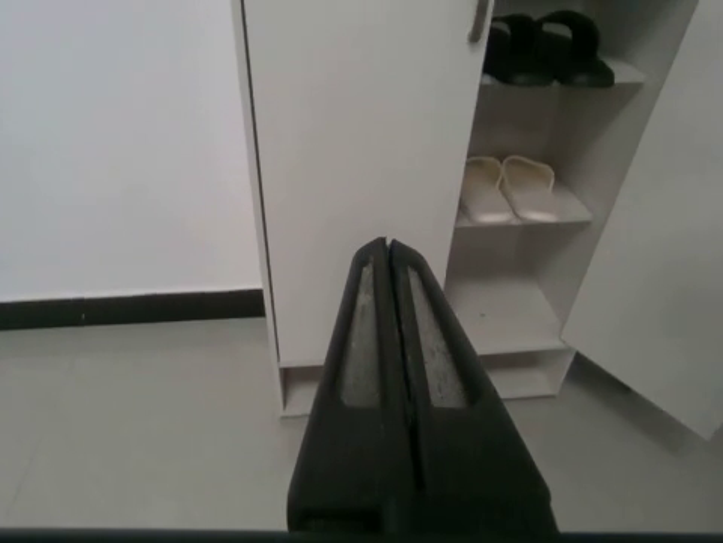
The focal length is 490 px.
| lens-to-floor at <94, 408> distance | 0.804 m |
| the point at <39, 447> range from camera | 0.747 m |
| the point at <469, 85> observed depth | 0.493 m |
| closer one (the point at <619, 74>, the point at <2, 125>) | the point at <619, 74> |
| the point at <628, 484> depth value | 0.766 m |
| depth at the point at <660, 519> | 0.734 m |
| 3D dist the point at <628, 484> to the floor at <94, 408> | 0.864 m |
